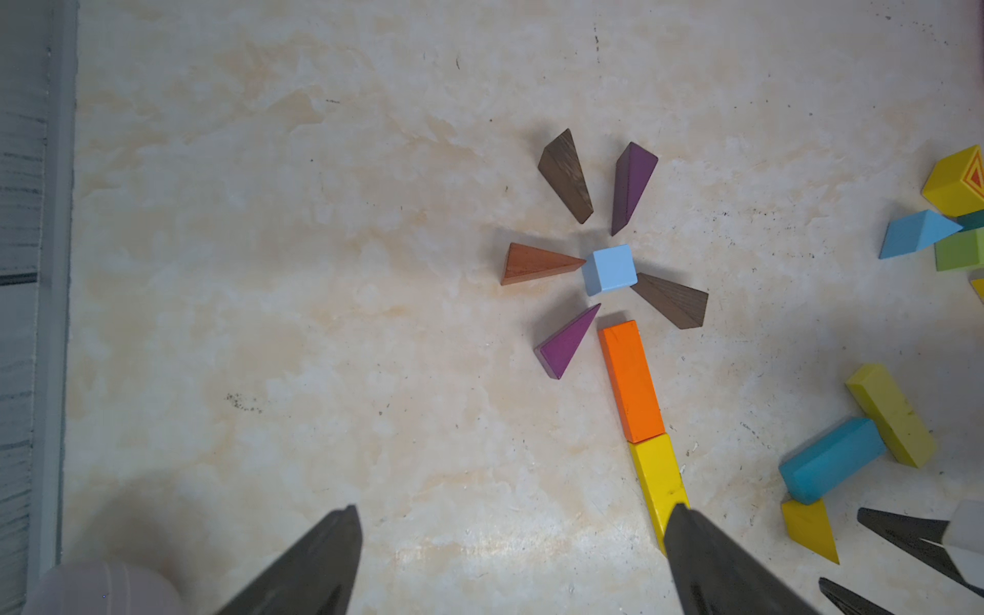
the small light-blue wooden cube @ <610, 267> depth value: 0.260 m
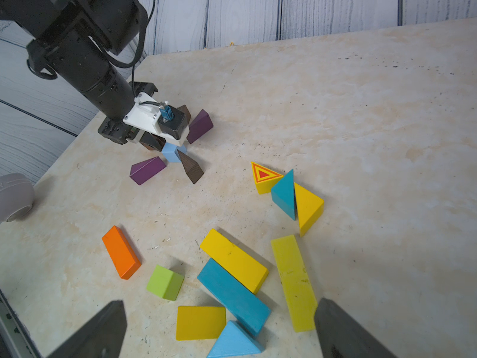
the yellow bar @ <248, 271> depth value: 0.230 m
